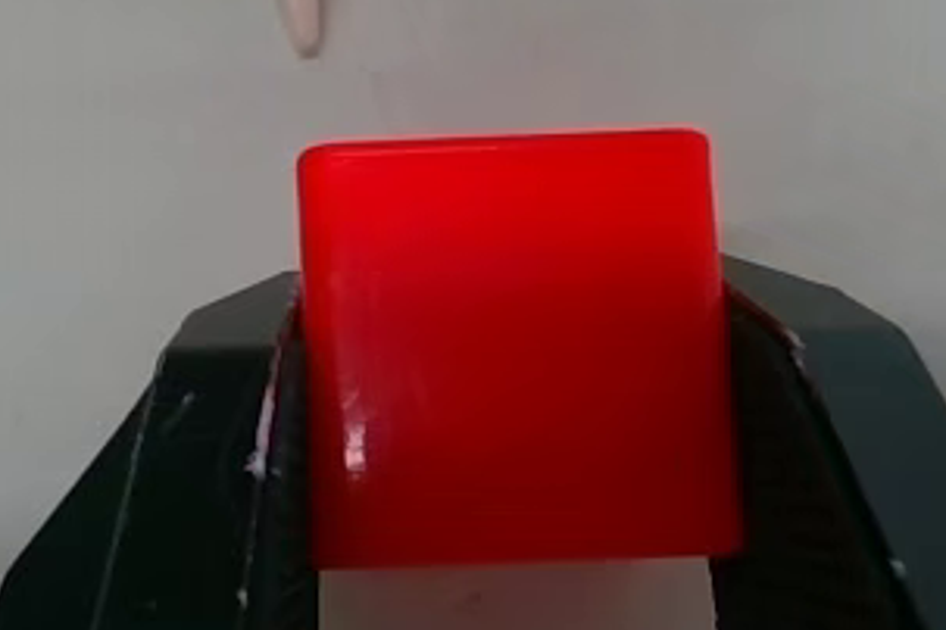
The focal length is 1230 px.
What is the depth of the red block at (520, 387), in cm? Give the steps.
True span ~ 2.8 cm
Edge pixels: (510, 139), (527, 560)
Span in the image = sqrt((527 - 510)**2 + (560 - 139)**2) = 421 px
Depth = focal length * true span / span in the image = 1230 * 2.8 / 421 = 8.2 cm
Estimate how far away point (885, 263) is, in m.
0.107
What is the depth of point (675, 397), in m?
0.080
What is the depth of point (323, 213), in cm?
8.4
